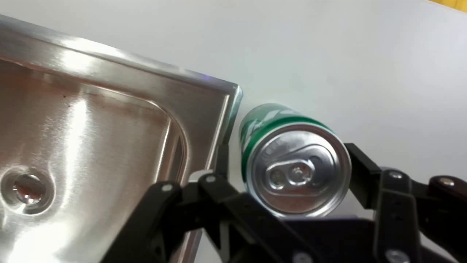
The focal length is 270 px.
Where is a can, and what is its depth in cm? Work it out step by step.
Position in the image: (296, 158)
Endpoints: (241, 162), (349, 158)
Size in the image = sqrt((349 - 241)^2 + (162 - 158)^2) = 108 px
True size ≈ 5.8 cm
Depth = focal length * true size / size in the image = 270 * 5.8 / 108 = 14.5 cm
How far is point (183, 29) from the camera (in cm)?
22.5
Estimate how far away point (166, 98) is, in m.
0.231
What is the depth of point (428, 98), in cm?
23.6
